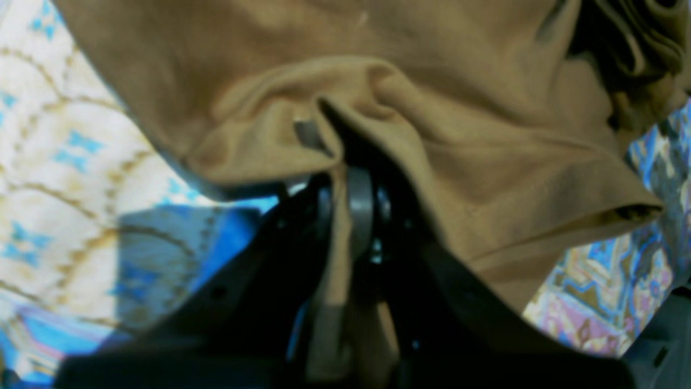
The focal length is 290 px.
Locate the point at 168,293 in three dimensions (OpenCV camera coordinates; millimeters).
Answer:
(-64, 33, 101)

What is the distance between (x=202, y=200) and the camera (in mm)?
104

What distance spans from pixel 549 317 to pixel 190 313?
0.21m

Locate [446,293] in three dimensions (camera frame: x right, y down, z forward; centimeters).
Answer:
(2.1, 2.1, 6.4)

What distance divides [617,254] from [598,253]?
24 mm

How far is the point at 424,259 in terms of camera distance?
0.247 feet

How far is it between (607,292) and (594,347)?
0.130 feet

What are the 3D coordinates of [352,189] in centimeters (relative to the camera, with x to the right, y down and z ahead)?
(0.0, -0.2, 9.5)

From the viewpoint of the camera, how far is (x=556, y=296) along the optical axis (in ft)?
0.61

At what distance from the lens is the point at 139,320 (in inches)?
3.87

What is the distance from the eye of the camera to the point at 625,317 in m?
0.22

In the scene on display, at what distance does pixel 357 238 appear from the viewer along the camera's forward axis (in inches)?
3.77

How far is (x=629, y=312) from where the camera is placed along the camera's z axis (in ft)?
0.72

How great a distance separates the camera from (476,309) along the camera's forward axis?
0.06 m

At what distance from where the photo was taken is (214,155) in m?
0.10
